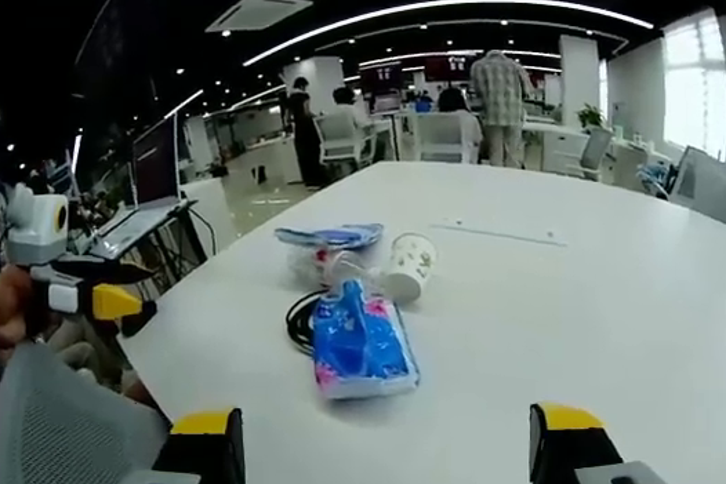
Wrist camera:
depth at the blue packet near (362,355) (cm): 28.1
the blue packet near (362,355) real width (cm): 9.9
